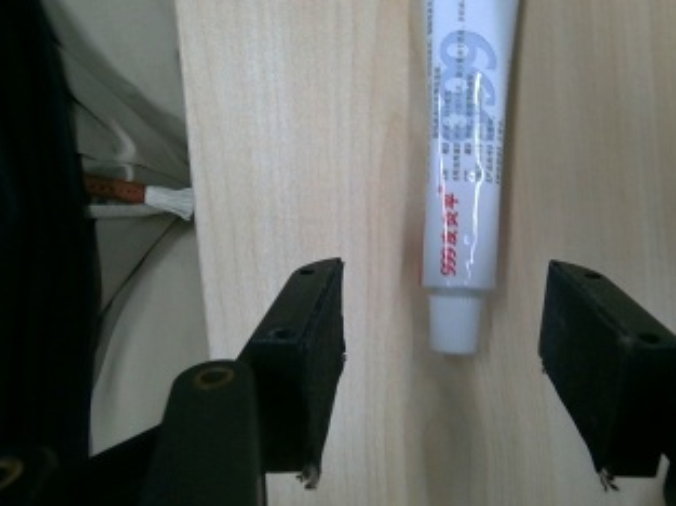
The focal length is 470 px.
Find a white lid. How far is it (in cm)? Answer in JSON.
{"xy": [452, 308], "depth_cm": 12.9}
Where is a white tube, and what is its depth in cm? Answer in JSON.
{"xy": [469, 24], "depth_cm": 13.1}
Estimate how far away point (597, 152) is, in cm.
14.3
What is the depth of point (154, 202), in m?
0.239
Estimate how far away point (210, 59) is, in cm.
14.8
